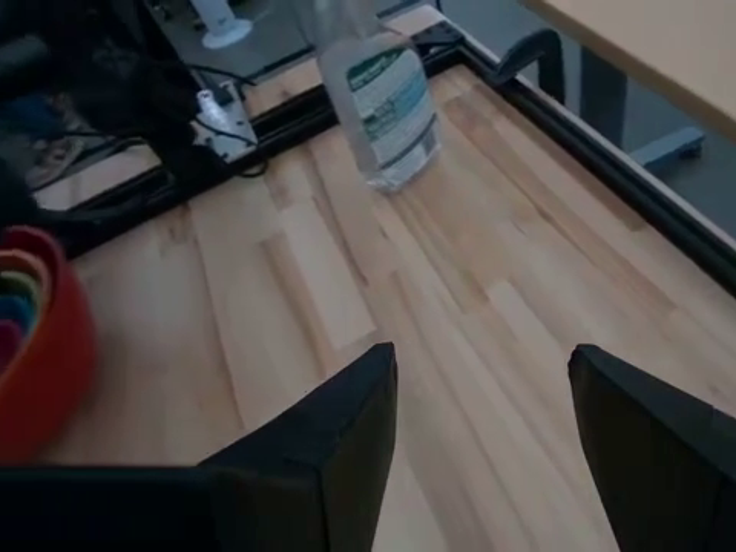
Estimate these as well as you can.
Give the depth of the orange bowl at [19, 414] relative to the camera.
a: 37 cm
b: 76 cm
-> a
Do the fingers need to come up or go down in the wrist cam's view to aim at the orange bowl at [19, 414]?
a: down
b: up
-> a
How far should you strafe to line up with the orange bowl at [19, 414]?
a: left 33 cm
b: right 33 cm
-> a
